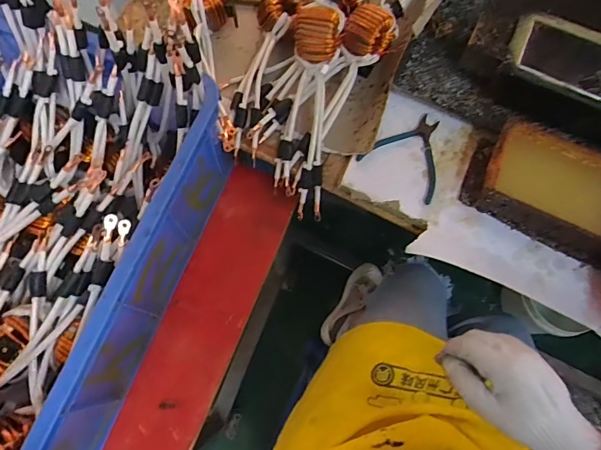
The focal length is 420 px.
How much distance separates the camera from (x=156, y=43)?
1.650 feet

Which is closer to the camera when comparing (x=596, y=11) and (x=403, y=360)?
(x=403, y=360)

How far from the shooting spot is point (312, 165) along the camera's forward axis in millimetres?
649

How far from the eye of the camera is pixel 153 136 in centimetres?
64.1

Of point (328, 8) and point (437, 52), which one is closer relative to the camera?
point (328, 8)

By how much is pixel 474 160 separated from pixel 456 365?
0.37m

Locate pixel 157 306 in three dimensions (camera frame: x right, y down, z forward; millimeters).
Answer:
(-206, 117, 621)

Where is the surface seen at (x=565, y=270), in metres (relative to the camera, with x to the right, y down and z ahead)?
(0.392, 0.067, 0.606)

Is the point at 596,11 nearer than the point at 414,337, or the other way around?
the point at 414,337

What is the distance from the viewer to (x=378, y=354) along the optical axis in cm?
57.3

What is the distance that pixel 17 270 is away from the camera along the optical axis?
1.808ft

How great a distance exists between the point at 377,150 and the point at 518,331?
39.2cm

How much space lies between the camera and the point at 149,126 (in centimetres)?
64.4

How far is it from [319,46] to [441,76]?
0.761 ft

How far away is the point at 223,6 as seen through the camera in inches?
28.09

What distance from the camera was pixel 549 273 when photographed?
23.77 inches

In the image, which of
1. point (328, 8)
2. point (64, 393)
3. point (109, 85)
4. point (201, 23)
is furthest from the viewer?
point (201, 23)

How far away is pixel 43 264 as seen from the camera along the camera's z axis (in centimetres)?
53.6

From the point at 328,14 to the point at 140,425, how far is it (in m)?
0.65

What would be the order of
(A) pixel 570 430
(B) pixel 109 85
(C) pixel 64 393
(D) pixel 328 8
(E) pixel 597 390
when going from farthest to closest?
1. (E) pixel 597 390
2. (D) pixel 328 8
3. (B) pixel 109 85
4. (C) pixel 64 393
5. (A) pixel 570 430

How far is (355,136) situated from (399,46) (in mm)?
164

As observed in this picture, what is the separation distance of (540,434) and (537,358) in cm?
6.7

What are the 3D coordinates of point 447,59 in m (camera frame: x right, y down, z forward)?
(0.253, -0.285, 0.693)
